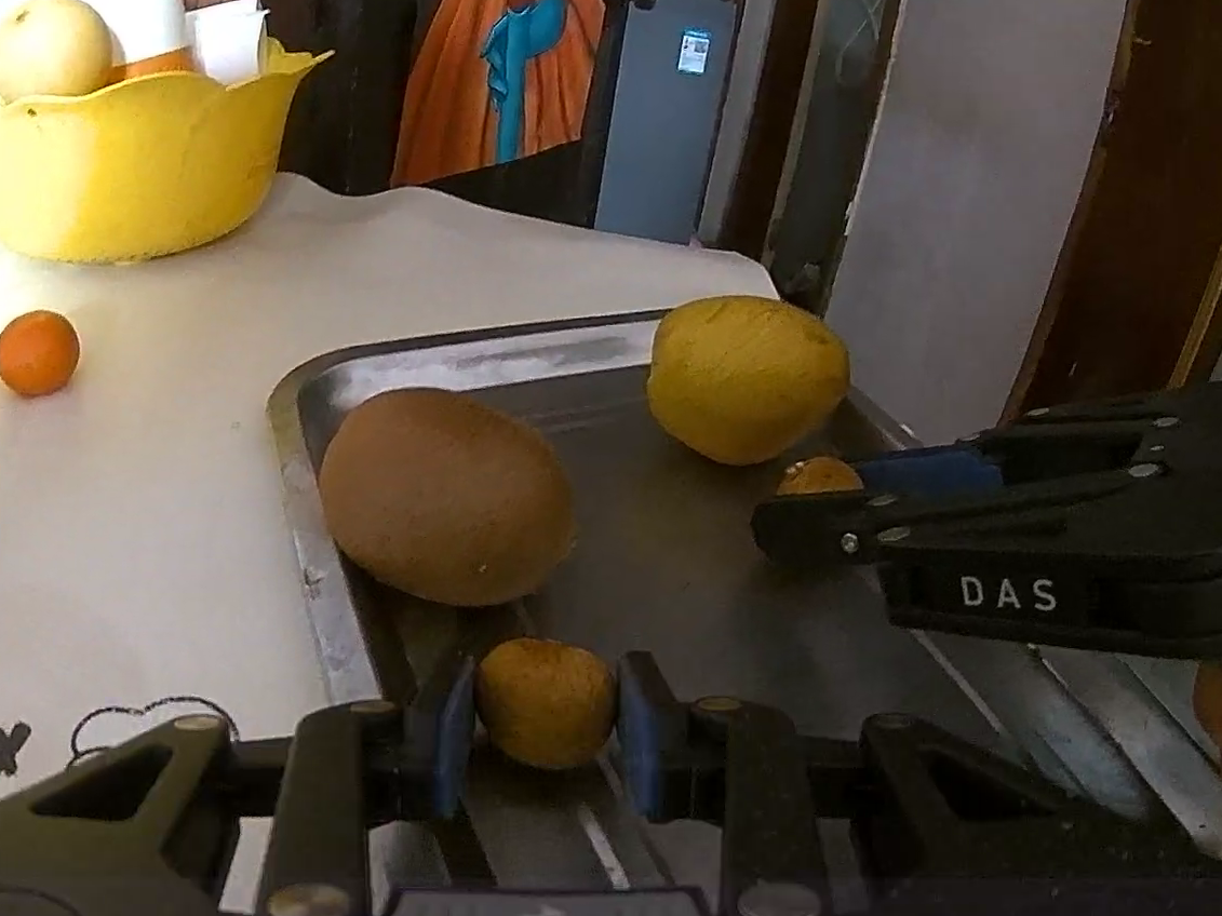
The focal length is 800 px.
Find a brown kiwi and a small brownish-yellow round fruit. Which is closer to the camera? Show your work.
Brown kiwi: pixel (443, 496), depth ≈ 17.8 cm
Small brownish-yellow round fruit: pixel (546, 697), depth ≈ 14.6 cm
Compare the depths: 14.6 < 17.8
Answer: small brownish-yellow round fruit
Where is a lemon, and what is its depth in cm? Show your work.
Position in the image: (750, 375)
Opposite edges: (748, 296), (748, 465)
Span in pixels = 465 - 296 = 169 px
Physical span ≈ 5.3 cm
Distance = focal length × physical span / span in pixels = 800 × 5.3 / 169 = 25.1 cm
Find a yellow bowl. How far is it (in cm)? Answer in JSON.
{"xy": [149, 164], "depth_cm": 30.6}
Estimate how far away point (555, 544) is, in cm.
19.0
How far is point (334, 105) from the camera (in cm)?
66.2
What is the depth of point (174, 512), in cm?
21.3
